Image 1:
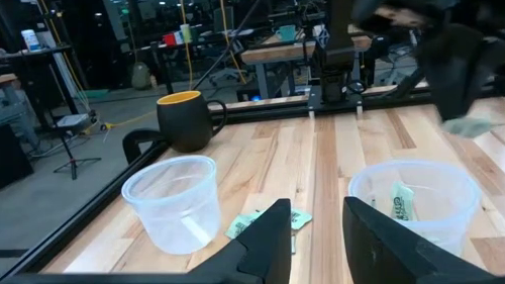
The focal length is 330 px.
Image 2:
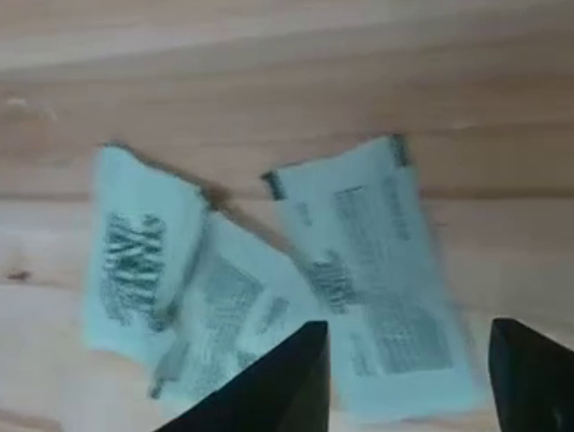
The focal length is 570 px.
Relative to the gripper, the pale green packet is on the left.
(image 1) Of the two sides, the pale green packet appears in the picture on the right.
